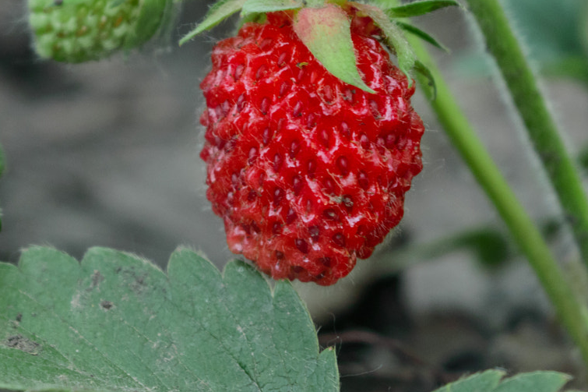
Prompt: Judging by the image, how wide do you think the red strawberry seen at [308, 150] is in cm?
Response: 1.6 cm

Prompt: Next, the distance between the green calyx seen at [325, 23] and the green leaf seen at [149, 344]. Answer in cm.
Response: 2.7 cm

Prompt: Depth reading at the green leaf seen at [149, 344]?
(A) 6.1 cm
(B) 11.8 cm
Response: (B) 11.8 cm

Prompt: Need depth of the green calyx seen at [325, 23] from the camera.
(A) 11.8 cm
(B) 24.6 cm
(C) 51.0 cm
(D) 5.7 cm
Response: (A) 11.8 cm

